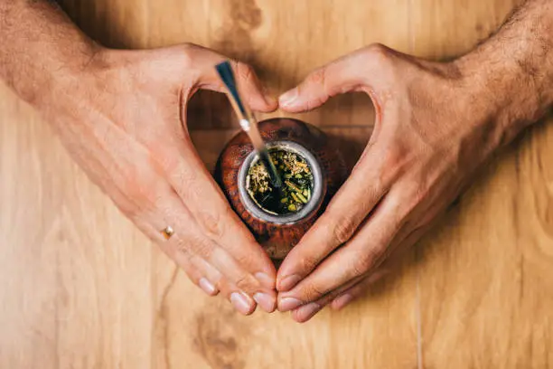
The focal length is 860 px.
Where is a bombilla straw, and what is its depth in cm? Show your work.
Position in the image: (248, 121)
Opposite edges: (220, 63), (279, 187)
Size in the image = sqrt((279 - 220)^2 + (187 - 63)^2) = 137 px
Actual size: about 7.5 cm
Depth = focal length * actual size / size in the image = 860 * 7.5 / 137 = 47.1 cm
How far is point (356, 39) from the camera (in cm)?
60.0
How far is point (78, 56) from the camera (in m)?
0.561
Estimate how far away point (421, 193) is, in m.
0.534
